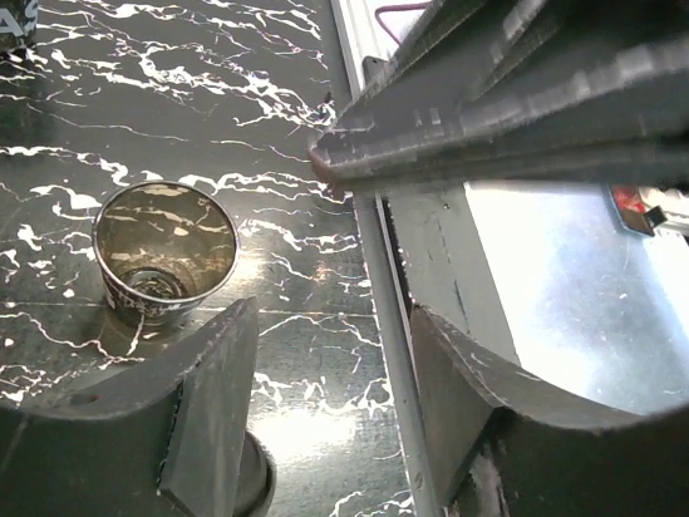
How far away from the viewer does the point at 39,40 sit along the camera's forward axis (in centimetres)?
44.3

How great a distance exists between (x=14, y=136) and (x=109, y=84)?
0.10 meters

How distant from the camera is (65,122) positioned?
41.5 cm

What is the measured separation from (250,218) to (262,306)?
0.09 m

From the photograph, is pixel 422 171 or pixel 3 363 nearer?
pixel 422 171

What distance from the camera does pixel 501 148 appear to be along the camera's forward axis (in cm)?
10.8

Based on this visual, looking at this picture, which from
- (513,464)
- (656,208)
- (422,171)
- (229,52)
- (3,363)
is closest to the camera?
(513,464)

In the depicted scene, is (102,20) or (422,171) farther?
(102,20)

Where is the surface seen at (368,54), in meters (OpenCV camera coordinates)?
(0.032, -0.277, 0.658)

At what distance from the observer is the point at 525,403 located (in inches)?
3.00

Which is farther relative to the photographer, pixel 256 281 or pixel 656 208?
pixel 656 208

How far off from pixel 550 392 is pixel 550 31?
73 mm

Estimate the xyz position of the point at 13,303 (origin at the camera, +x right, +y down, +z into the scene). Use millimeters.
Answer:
(-228, 31, 334)

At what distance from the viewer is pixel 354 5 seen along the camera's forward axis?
0.70 metres

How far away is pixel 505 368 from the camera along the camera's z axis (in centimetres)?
9.5

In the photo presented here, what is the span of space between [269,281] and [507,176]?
0.34 metres

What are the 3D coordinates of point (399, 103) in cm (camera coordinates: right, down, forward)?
(1.2, -3.4, 10.8)

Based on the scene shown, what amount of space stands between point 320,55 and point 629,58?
580 millimetres

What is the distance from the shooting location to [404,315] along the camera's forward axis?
1.582ft

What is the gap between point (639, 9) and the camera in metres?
0.09

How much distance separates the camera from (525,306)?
1.820ft

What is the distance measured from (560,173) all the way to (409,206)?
443mm

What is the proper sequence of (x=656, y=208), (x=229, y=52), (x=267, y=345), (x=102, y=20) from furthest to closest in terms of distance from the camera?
(x=656, y=208) → (x=229, y=52) → (x=102, y=20) → (x=267, y=345)
